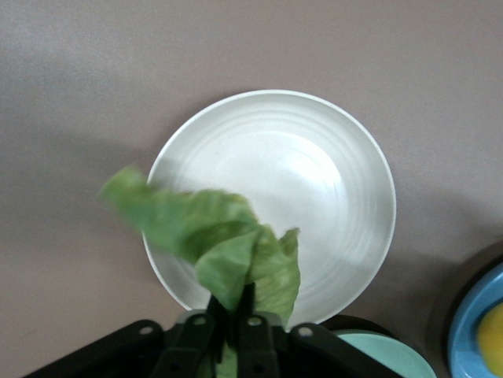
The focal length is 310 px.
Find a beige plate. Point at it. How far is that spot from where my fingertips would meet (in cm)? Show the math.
Where the fingertips would meet: at (234, 307), depth ~ 16.4 cm
Beige plate: at (314, 172), depth ~ 24.9 cm
Ahead = object depth - fingertip depth = 24.9 - 16.4 = 8.5 cm
Right of the fingertips ~ 6.0 cm
Down from the fingertips ~ -7.8 cm
Distance = sqrt(ahead**2 + right**2 + down**2) = sqrt(8.5**2 + 6.0**2 + (-7.8)**2) = 13.0 cm
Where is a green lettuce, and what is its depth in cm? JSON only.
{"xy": [213, 235], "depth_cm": 14.5}
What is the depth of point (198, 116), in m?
0.21
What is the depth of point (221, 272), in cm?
13.3
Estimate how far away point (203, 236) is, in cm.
14.7
